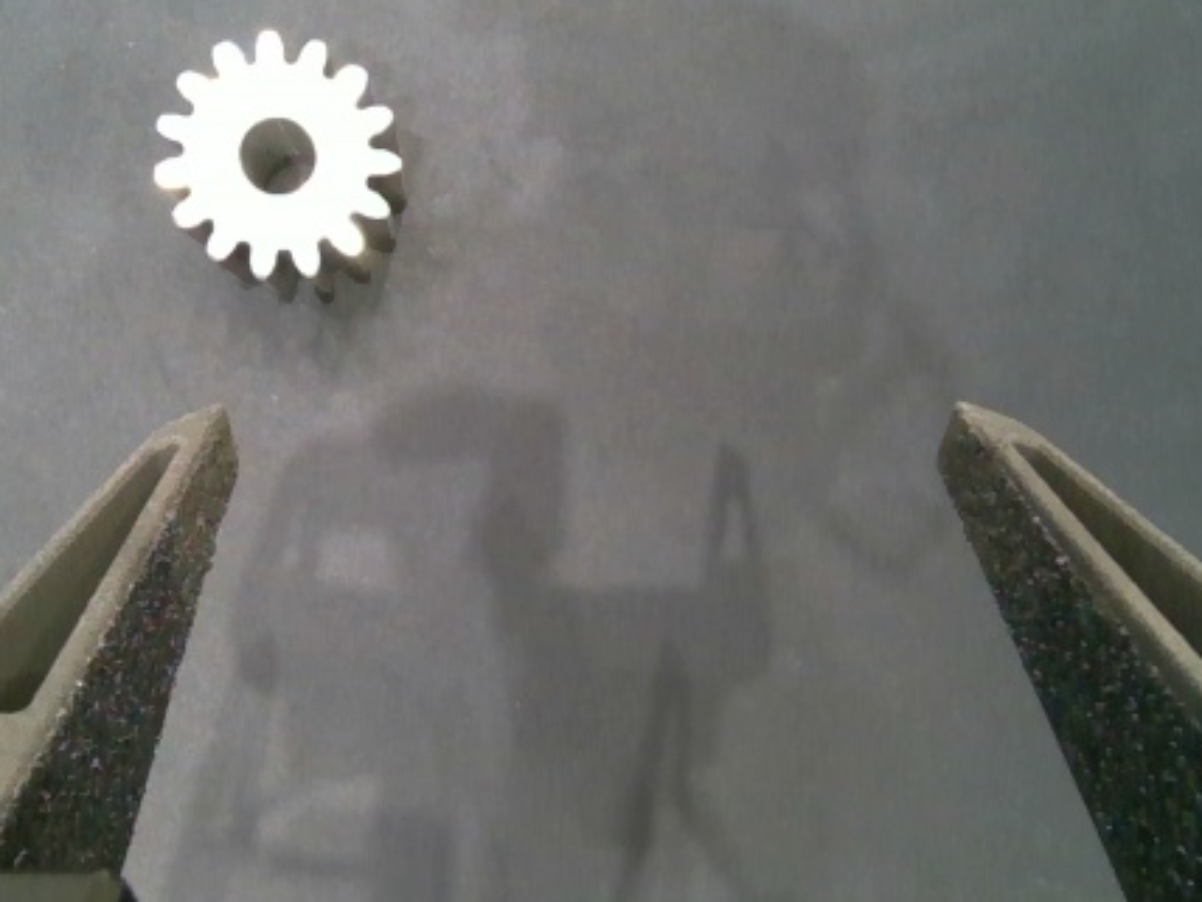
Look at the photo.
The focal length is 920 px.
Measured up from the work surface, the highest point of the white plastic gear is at 0.030m.
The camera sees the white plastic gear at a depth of 0.191m.
